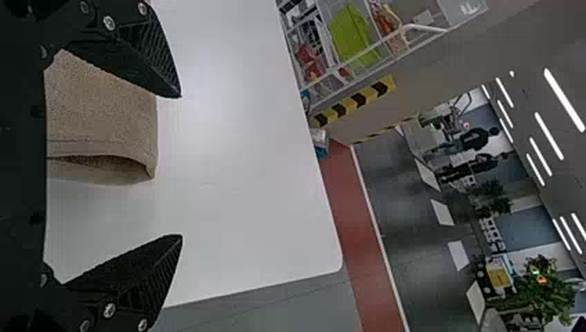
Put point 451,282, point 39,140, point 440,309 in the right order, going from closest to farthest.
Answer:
point 39,140 → point 440,309 → point 451,282

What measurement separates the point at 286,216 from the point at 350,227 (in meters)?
2.355

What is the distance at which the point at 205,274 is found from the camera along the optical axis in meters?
0.338

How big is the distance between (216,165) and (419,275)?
406.0cm

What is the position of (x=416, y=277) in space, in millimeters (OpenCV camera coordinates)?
(1488, 1406, 3728)

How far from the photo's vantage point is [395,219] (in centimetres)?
396.7

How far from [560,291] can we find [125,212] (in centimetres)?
1008.2

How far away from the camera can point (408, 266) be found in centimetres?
364.6

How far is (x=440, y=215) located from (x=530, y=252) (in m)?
6.005

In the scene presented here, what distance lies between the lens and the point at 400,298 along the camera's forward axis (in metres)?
3.060

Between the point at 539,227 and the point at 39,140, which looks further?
the point at 539,227

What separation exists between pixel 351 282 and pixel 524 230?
11.033m

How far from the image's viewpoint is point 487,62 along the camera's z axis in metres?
2.381

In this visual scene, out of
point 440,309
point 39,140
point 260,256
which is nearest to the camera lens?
point 39,140

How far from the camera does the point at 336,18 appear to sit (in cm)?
189.6

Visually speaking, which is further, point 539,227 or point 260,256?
point 539,227

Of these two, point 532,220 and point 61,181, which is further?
point 532,220

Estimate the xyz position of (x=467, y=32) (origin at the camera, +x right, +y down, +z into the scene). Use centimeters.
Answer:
(118.4, -91.9, 206.9)

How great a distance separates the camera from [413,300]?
10.932ft

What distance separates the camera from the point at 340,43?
1.881 meters

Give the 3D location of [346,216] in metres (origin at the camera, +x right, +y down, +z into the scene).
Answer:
(0.448, 0.477, 2.766)

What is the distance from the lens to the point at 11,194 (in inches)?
3.85

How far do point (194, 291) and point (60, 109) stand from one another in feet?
0.716
